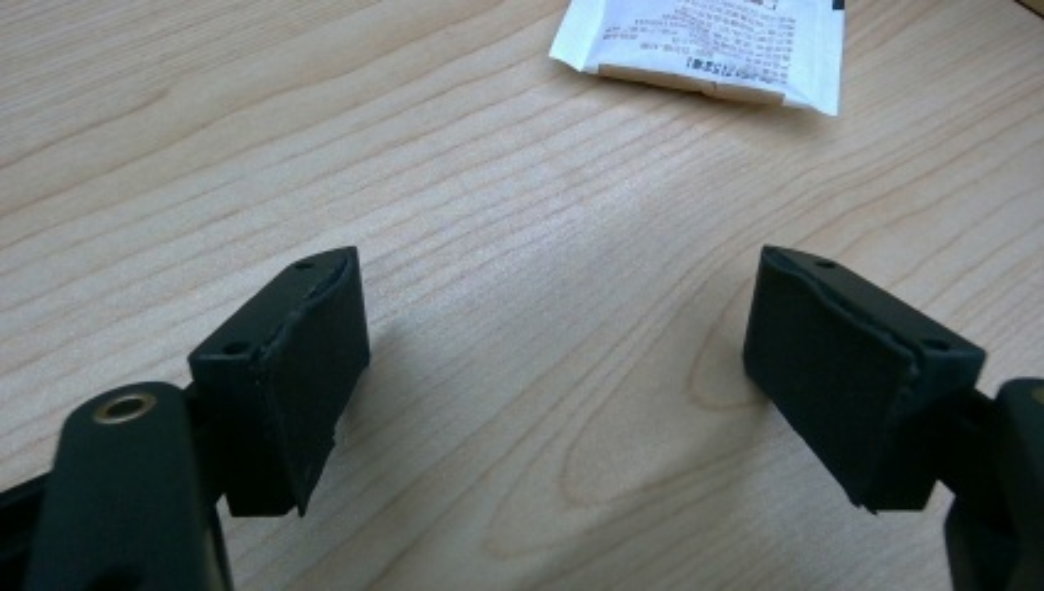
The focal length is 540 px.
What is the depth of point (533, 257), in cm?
11.2
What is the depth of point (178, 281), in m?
0.108
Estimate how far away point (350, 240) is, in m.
0.113
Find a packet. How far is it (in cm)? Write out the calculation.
Position in the image: (702, 48)
Opposite edges: (555, 38), (840, 58)
Span in pixels = sqrt((840 - 555)^2 + (58 - 38)^2) = 286 px
Physical span: about 6.8 cm
Distance from the camera = focal length * physical span / span in pixels = 540 * 6.8 / 286 = 12.8 cm
